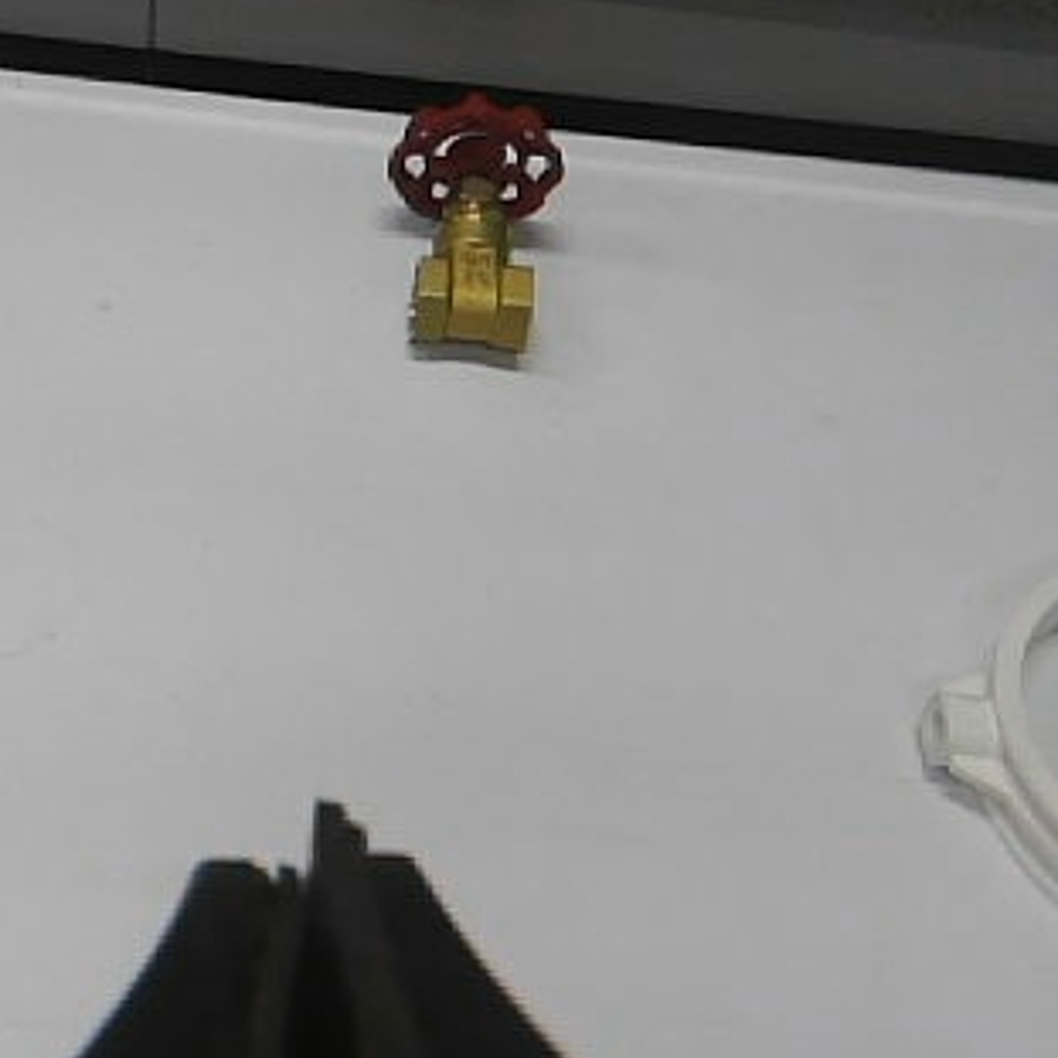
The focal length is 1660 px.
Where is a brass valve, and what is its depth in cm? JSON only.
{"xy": [474, 164], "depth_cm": 49.9}
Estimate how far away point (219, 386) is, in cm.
46.8
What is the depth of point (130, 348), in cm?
47.5
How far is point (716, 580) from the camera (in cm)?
43.7
